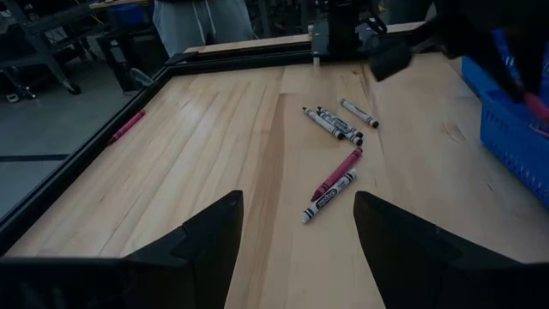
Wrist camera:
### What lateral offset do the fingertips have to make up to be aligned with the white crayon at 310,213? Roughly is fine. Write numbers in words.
right by twenty millimetres

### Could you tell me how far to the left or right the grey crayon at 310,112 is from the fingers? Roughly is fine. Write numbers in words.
right by thirty-six millimetres

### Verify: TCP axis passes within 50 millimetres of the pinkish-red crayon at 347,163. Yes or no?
no

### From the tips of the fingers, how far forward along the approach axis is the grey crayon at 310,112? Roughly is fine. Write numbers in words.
two hundred ninety-three millimetres

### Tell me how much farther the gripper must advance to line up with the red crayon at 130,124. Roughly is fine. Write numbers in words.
three hundred forty-three millimetres

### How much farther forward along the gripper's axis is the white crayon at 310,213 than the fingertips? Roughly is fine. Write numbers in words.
one hundred twenty-six millimetres

